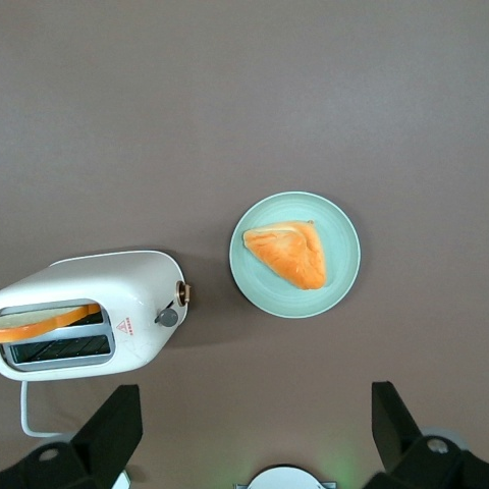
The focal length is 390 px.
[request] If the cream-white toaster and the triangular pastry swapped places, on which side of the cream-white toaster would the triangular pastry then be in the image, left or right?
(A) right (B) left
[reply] (B) left
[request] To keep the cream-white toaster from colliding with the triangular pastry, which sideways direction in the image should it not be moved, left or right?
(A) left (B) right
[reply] (B) right
